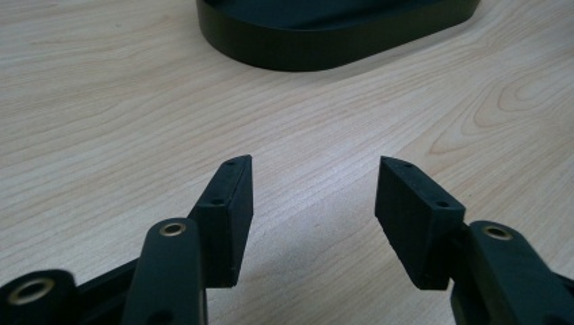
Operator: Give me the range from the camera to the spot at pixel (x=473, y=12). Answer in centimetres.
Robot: 28.1cm
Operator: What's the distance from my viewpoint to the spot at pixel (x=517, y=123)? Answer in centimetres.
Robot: 19.2cm
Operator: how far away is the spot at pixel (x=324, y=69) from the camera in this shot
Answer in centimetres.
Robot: 21.4cm
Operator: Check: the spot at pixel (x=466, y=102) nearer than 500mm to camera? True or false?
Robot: True
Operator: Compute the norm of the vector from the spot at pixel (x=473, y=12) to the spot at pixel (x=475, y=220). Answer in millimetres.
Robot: 236mm
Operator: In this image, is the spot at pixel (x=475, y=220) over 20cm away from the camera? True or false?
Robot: False
